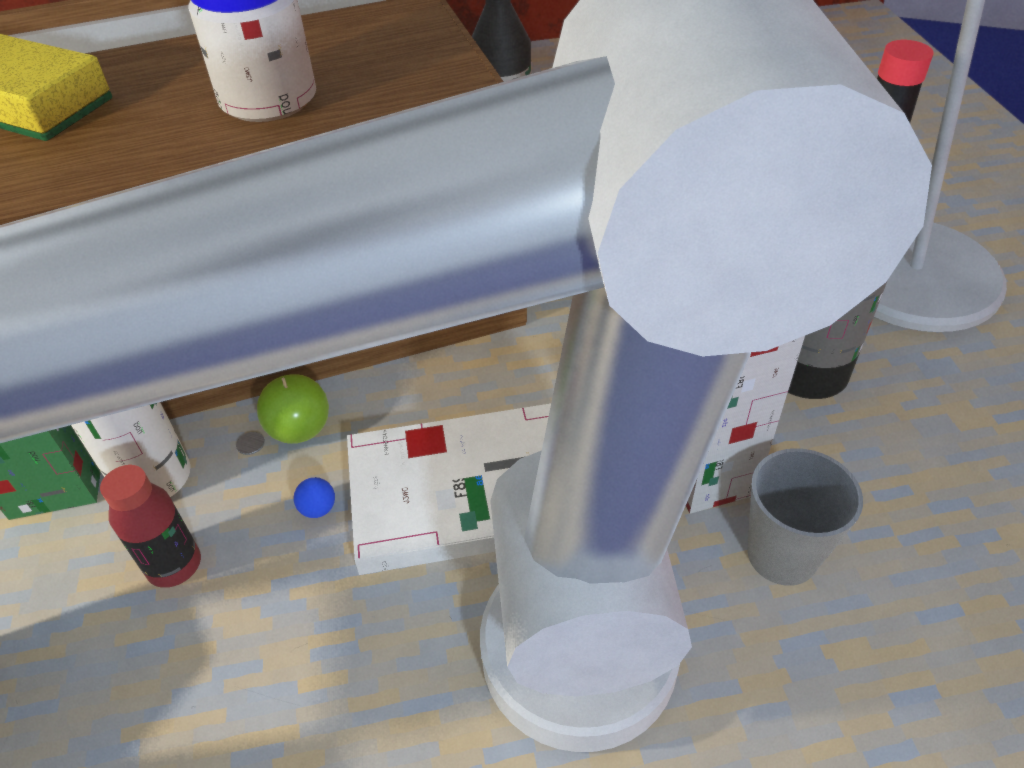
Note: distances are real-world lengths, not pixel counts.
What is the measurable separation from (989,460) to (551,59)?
793mm

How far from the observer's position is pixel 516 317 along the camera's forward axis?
81.6cm

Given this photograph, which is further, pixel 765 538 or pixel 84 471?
pixel 84 471

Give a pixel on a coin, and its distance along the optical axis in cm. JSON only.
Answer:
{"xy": [250, 443], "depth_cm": 73.5}

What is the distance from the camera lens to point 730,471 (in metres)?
0.645

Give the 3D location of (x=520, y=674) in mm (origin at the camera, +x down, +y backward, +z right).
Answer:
(164, -480, 5)

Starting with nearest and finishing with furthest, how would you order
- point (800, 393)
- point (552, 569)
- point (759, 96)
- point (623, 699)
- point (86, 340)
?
point (759, 96), point (86, 340), point (552, 569), point (623, 699), point (800, 393)

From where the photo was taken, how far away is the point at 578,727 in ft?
1.734

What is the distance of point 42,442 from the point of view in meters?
0.638

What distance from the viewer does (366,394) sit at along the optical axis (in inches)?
30.41

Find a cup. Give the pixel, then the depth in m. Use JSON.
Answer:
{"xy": [801, 505], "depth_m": 0.639}

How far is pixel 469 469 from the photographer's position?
684 millimetres

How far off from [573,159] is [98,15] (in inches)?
31.04

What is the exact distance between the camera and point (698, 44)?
25.4 centimetres

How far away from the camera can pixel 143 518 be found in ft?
1.929

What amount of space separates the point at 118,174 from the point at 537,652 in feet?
1.477

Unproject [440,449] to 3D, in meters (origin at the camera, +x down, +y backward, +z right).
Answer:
(0.054, -0.699, -0.059)

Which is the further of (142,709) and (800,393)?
(800,393)

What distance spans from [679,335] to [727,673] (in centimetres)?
37.4
